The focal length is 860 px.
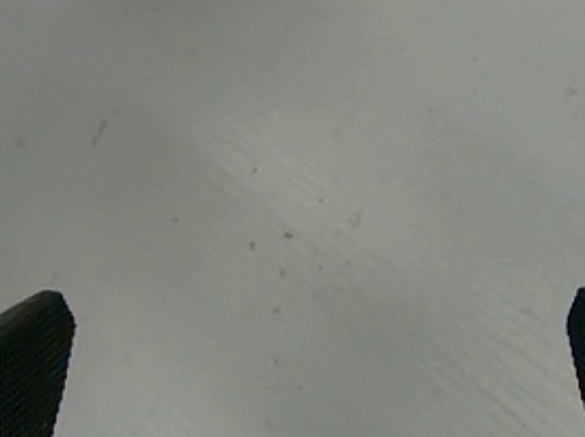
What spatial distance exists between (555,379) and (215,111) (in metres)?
0.18

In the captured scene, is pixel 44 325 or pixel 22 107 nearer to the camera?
pixel 44 325

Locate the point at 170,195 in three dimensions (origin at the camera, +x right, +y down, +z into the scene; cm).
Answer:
(-5.3, -1.0, 37.2)

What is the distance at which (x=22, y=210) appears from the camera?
38.3 centimetres

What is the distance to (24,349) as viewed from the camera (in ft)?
0.42

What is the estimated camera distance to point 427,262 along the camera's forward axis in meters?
0.34

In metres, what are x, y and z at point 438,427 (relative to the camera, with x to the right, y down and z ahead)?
(0.055, 0.079, 0.323)

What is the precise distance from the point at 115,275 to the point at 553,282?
0.18 meters

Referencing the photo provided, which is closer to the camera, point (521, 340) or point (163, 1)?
point (521, 340)

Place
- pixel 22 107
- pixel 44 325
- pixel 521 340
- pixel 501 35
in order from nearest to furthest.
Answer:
pixel 44 325 < pixel 521 340 < pixel 501 35 < pixel 22 107

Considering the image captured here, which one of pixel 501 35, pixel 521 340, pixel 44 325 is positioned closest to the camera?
pixel 44 325

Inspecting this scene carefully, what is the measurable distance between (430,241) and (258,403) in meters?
0.09

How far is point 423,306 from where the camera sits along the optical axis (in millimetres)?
338

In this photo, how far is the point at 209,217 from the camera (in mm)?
366

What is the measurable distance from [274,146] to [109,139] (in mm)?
76

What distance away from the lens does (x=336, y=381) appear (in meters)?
0.34

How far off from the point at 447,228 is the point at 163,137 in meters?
0.13

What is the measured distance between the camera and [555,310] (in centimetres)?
32.8

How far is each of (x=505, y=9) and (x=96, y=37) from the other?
19.0cm

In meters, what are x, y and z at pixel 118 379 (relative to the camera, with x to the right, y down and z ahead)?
(-0.071, 0.065, 0.351)

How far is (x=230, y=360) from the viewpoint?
345 millimetres

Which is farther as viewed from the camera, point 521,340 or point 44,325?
point 521,340

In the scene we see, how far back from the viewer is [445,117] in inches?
14.18
